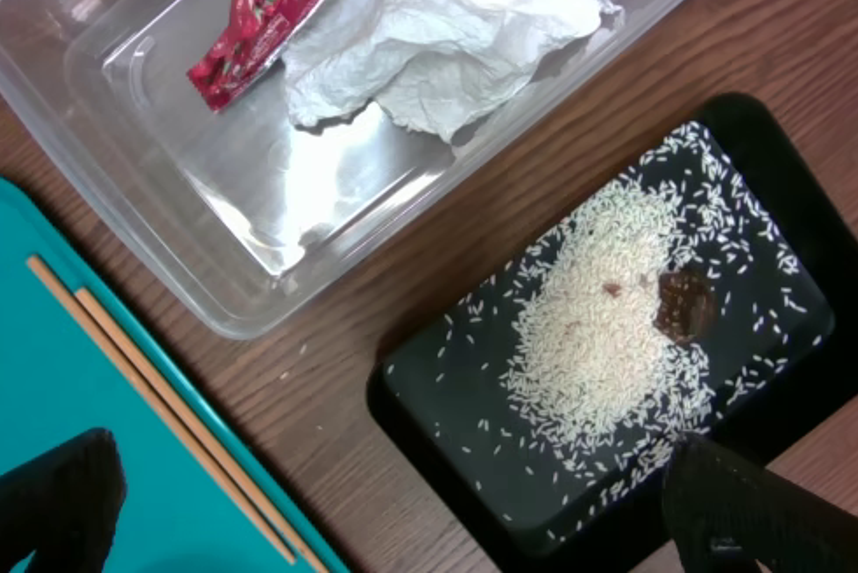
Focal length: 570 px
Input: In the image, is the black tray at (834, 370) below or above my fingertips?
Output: above
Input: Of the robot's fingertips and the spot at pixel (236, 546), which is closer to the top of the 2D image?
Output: the robot's fingertips
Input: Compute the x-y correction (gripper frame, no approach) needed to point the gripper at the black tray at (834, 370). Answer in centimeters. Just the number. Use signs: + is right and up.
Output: [27.1, -13.7]
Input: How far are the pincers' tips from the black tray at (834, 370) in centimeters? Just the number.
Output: 37.1
